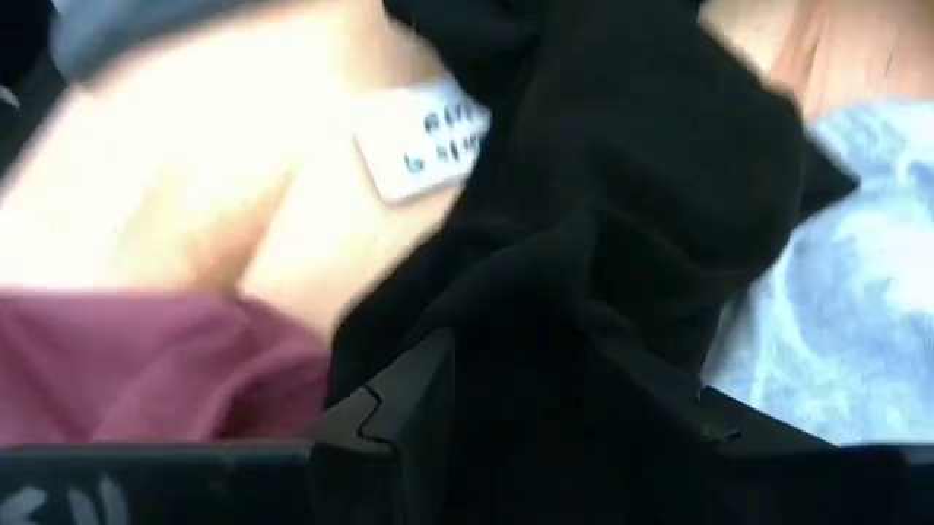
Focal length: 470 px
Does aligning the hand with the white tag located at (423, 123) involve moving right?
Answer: no
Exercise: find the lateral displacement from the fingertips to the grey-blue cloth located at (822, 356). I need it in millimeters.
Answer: 82 mm right, more or less.
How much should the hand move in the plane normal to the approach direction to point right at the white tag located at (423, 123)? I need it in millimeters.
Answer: It's 25 mm left and 45 mm up.
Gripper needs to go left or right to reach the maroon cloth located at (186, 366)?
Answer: I'm going with left.
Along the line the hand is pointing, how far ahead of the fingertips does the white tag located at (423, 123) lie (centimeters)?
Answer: Estimated 6.2 cm.
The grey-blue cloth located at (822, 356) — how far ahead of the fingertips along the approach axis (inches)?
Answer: Approximately 0.4 in.
